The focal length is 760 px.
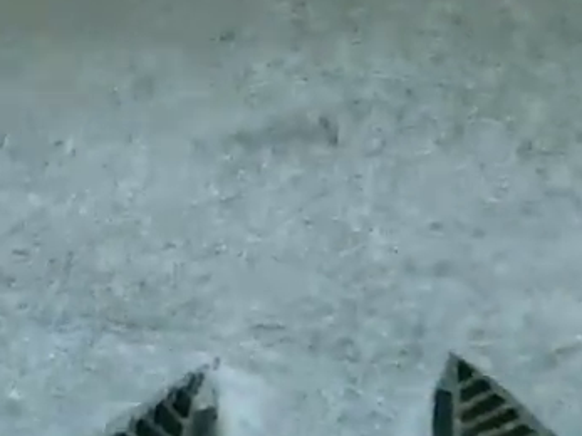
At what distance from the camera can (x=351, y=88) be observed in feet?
1.04

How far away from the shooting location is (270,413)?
0.26 metres

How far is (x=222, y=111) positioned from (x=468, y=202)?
10.8 cm

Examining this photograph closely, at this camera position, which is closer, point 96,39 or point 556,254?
point 556,254

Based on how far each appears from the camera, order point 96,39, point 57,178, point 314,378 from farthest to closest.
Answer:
1. point 96,39
2. point 57,178
3. point 314,378

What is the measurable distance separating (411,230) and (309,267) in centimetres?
4.0

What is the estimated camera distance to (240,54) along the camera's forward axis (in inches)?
13.09

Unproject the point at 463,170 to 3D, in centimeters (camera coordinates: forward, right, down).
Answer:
(29.3, 6.5, -1.8)

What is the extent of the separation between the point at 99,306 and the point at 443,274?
13.0 centimetres

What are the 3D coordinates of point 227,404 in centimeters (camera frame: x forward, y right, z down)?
(26.5, -2.3, 6.6)

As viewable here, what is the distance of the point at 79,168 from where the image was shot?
318 mm

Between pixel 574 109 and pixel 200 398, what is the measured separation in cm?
22.6

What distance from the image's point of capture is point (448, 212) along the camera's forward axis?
0.938ft

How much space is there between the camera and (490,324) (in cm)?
26.5

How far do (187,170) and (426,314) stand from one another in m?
0.11

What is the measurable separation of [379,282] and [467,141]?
0.07 m

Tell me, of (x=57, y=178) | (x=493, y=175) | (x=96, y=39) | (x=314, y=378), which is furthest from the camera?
(x=96, y=39)

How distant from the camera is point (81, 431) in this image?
0.877ft

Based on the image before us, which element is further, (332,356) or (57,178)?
(57,178)

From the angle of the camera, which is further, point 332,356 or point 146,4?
point 146,4

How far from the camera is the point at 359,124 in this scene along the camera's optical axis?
30.8 cm

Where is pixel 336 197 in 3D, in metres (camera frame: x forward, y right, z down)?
(0.295, 0.017, -0.008)

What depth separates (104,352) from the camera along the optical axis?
280mm
